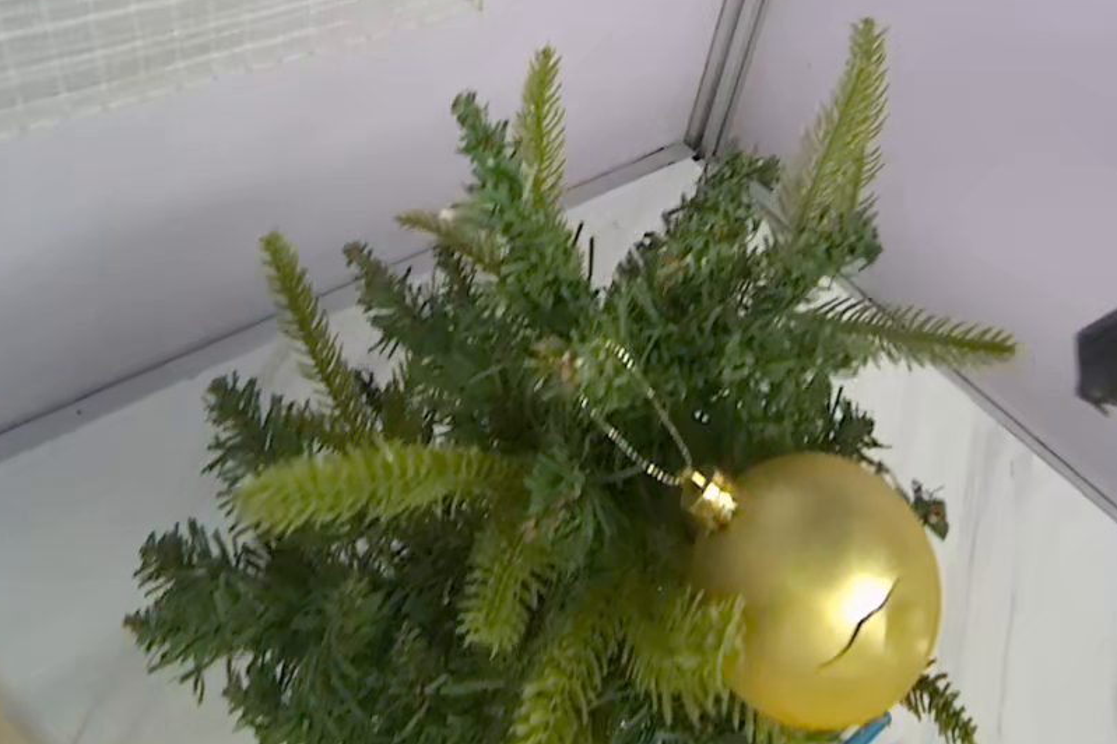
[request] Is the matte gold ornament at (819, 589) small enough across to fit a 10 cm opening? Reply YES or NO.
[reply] YES
